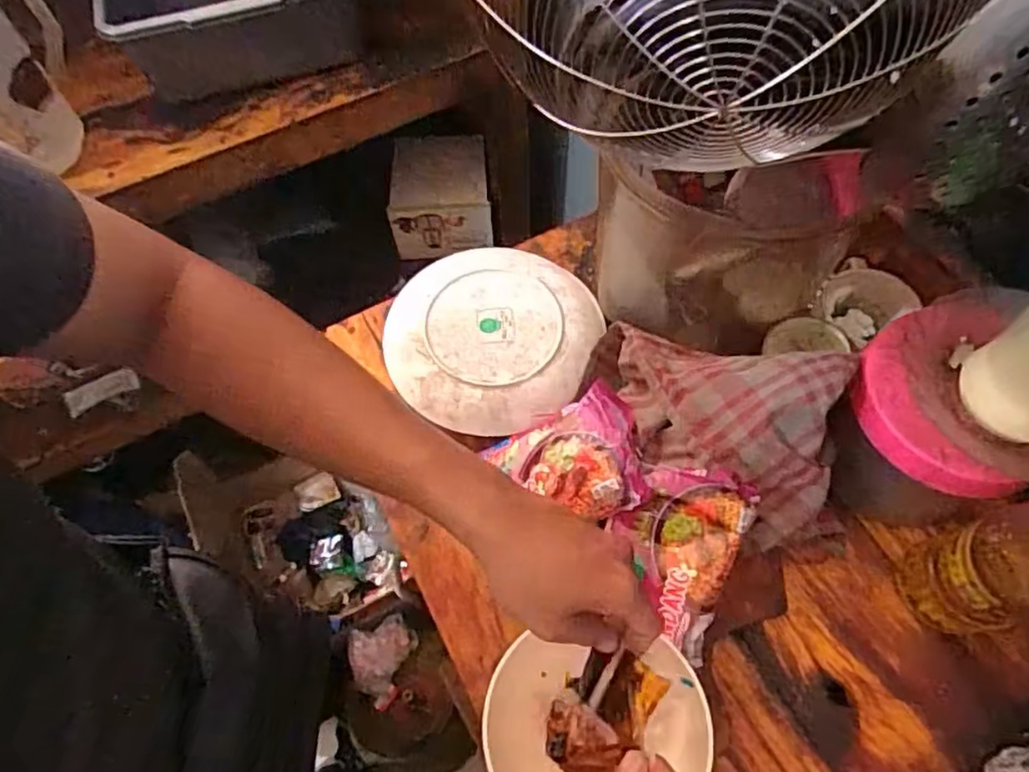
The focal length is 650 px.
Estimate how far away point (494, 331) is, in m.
0.583
